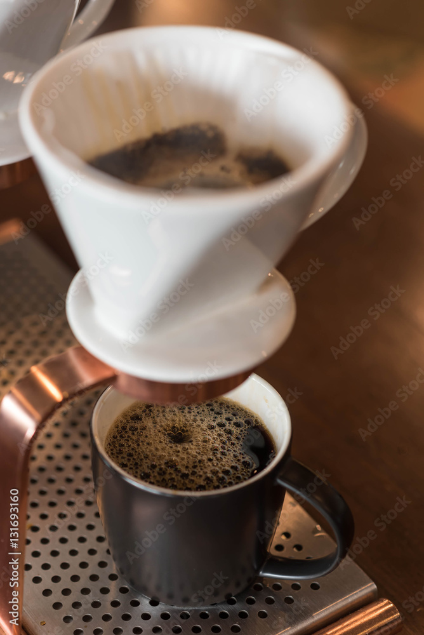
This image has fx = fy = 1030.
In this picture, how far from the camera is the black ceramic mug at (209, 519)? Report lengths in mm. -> 431 millimetres.
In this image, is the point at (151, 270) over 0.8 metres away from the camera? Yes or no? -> no
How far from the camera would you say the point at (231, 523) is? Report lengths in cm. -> It's about 44 centimetres away.
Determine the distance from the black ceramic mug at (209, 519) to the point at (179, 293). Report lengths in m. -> About 0.13 metres, straight-line.
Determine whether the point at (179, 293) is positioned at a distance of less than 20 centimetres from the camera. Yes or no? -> no
